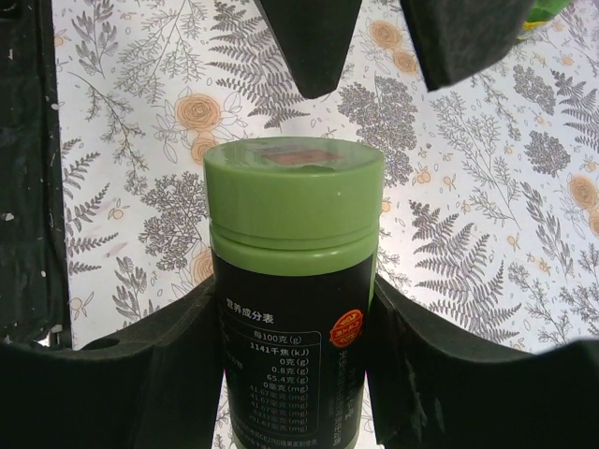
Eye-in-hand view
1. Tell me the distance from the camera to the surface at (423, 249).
34.2 centimetres
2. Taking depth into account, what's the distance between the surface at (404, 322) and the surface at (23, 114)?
34.7 centimetres
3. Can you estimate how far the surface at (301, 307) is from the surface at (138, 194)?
24.9 centimetres
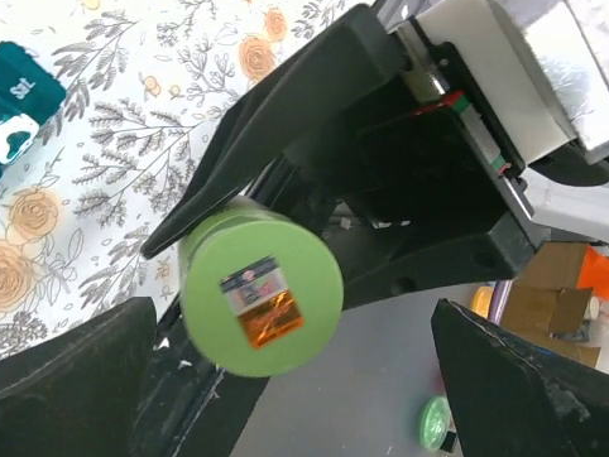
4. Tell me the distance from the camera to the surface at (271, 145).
16.8 centimetres
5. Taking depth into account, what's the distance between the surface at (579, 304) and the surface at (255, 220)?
219.8 centimetres
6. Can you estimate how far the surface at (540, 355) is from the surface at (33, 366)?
9.7 centimetres
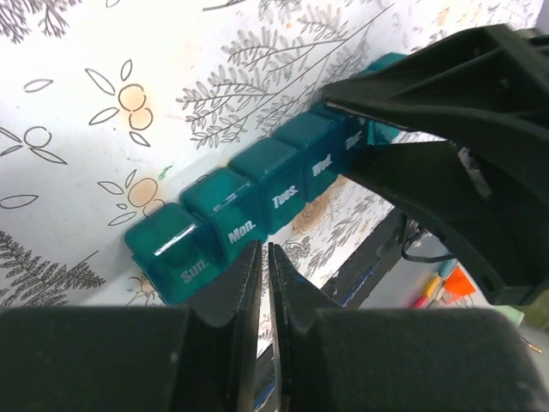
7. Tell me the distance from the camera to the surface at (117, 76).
10.7 centimetres
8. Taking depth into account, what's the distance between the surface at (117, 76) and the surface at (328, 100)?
10.3 centimetres
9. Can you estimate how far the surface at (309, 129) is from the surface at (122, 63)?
8.8 centimetres
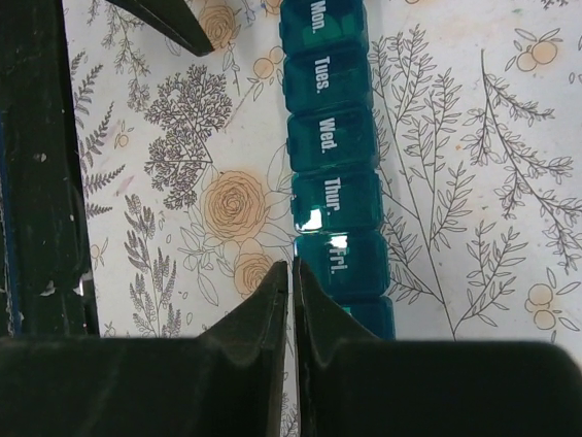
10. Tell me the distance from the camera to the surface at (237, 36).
22.9 centimetres
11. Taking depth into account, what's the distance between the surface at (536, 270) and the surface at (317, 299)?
11.7 centimetres
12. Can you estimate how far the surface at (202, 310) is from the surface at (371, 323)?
10.2 centimetres
